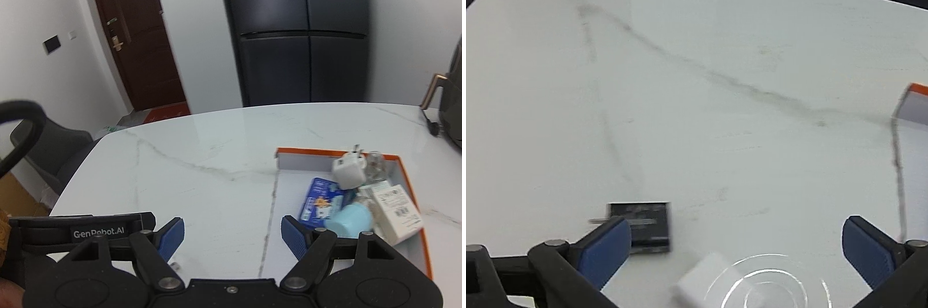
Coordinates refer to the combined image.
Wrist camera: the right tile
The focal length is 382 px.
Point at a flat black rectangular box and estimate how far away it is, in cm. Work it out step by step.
Position in the image: (649, 225)
Edge pixels: (638, 202), (640, 253)
Span in pixels = sqrt((640 - 638)^2 + (253 - 202)^2) = 51 px
Real span ≈ 3.6 cm
Depth = focal length * real span / span in pixels = 382 * 3.6 / 51 = 27.0 cm
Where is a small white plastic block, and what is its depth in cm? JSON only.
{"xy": [702, 284], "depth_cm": 23.9}
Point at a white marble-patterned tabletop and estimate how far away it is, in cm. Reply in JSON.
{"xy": [638, 72], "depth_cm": 37.2}
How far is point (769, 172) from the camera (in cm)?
31.8
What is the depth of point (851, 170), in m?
0.330
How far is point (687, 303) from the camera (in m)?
0.236
